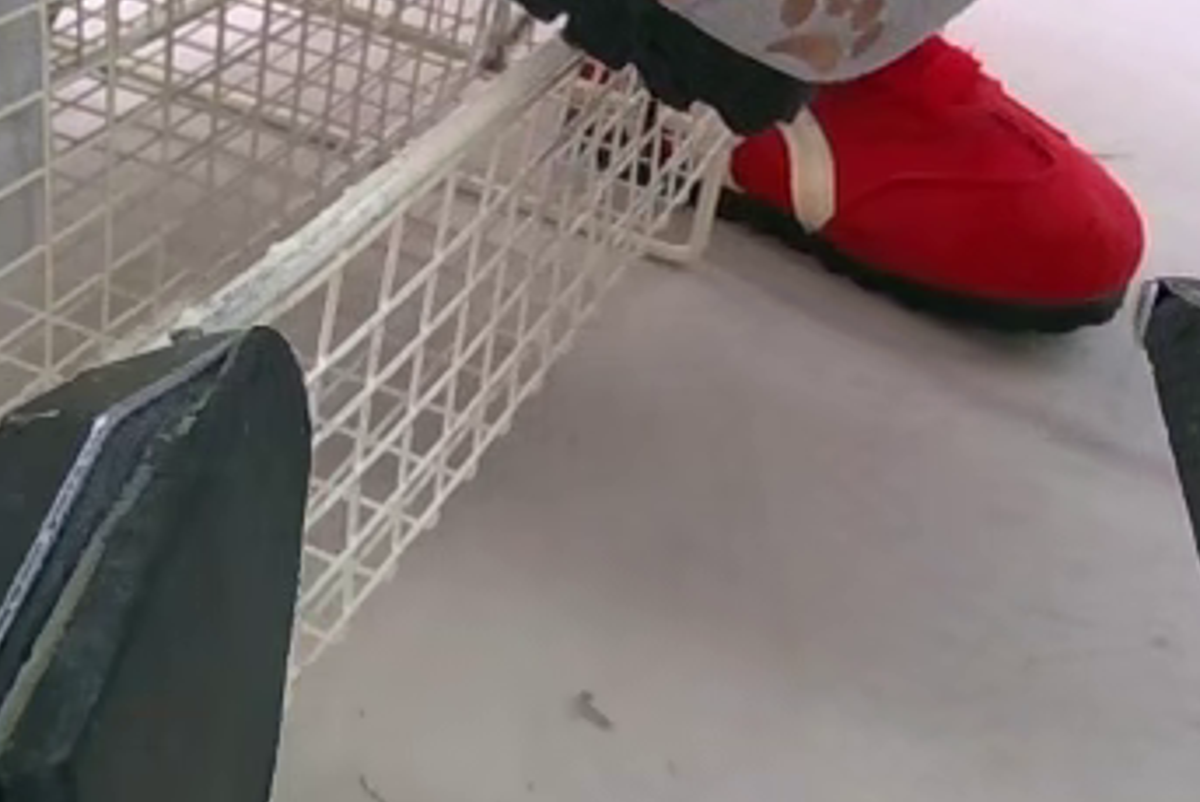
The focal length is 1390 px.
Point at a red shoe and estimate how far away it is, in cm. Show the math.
Pixel: (935, 190)
Edge pixels: (894, 296), (1003, 89)
Apparent size = √((1003 - 894)² + (296 - 89)²) = 234 px
Physical size ≈ 6.1 cm
Depth = focal length · physical size / apparent size = 1390 · 6.1 / 234 = 36.2 cm
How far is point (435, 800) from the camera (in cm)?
20.6
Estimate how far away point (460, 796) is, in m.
0.207
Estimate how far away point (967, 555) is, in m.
0.271
